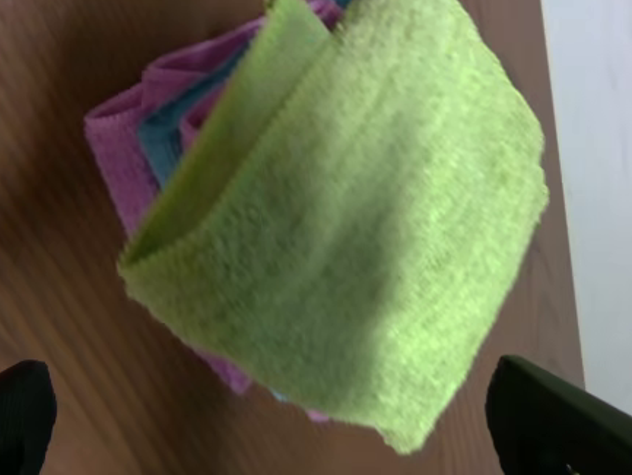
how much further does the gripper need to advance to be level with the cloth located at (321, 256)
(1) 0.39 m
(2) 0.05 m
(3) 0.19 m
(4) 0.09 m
(2) 0.05 m
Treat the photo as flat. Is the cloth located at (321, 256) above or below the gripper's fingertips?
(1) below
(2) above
(2) above
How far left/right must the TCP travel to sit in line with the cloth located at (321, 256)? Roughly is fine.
right: 0.02 m
